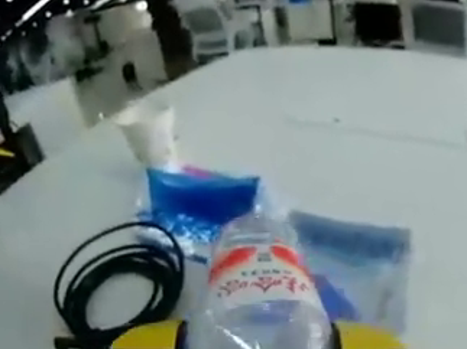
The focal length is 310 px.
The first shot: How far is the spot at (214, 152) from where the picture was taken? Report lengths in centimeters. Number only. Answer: 40.7
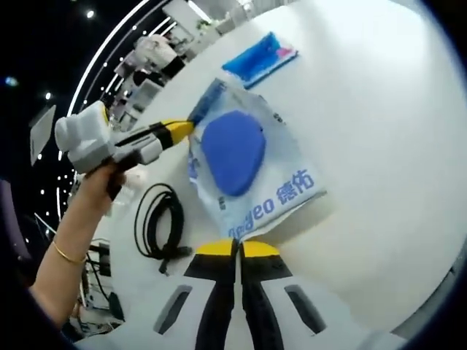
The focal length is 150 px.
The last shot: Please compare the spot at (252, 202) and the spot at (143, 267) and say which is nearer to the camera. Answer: spot at (252, 202)
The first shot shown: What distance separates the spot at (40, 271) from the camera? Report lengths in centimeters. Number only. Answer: 26.8
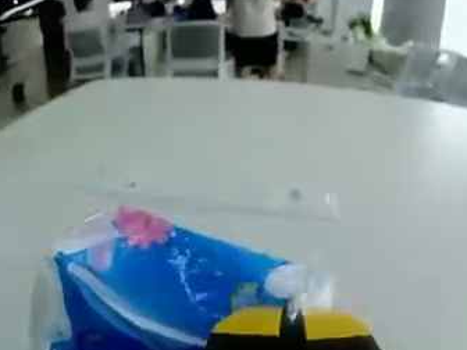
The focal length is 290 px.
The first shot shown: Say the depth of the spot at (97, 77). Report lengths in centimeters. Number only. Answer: 458.6
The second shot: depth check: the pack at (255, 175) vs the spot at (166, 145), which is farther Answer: spot at (166, 145)
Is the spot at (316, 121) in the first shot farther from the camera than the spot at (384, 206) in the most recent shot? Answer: yes
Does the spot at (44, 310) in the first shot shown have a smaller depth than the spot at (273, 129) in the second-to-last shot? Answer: no
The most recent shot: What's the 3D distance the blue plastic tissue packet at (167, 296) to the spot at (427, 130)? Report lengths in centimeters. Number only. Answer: 59.8
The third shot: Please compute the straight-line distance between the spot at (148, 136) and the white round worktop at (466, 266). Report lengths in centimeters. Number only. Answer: 46.7
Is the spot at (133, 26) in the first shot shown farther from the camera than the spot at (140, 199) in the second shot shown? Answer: yes
